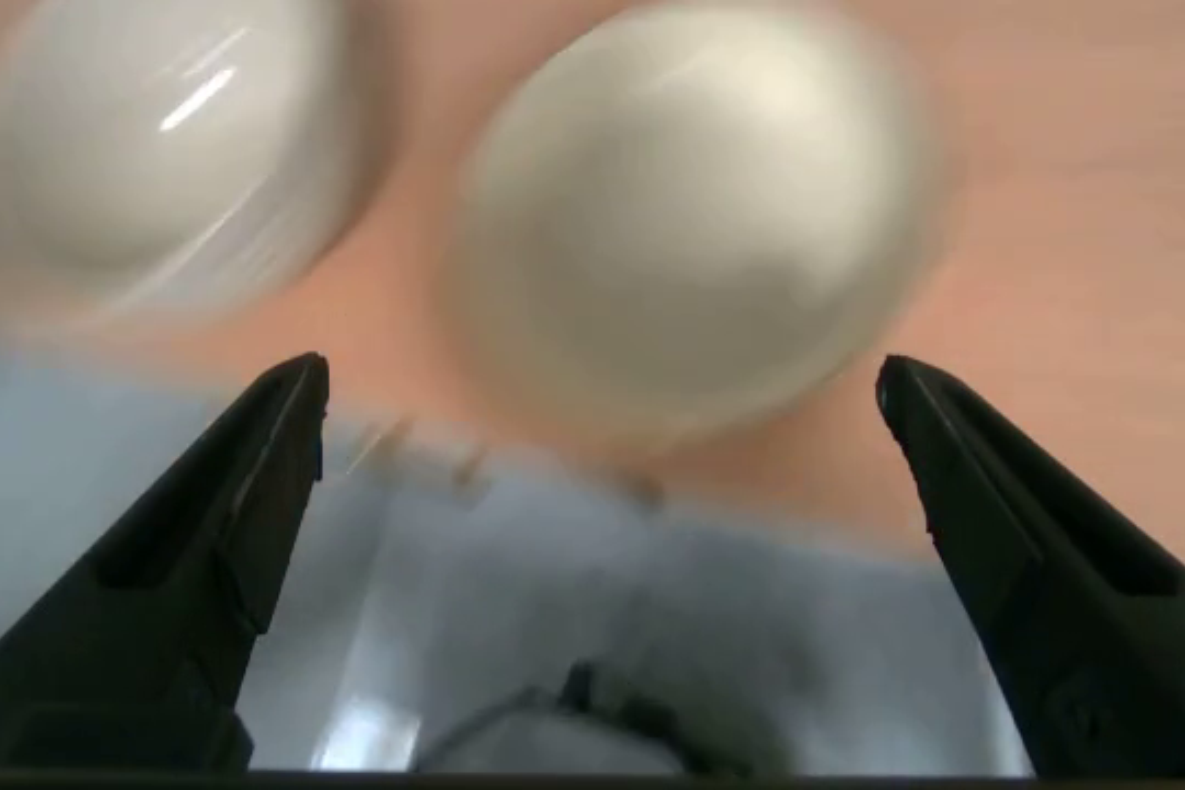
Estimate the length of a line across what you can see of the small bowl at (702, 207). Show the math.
Physical span ≈ 16.9 cm
Edges: (479, 374), (893, 66)
Apparent span = sqrt((893 - 479)^2 + (374 - 66)^2) = 516 px
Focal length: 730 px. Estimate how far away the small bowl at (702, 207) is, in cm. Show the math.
Distance = focal length * physical span / apparent span = 730 * 16.9 / 516 = 23.9 cm
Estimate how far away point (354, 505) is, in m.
1.009
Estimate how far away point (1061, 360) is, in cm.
19.3
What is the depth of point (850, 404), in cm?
20.4
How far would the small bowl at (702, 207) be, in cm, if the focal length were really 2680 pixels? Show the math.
Distance = focal length * physical span / apparent span = 2680 * 16.9 / 516 = 87.8 cm
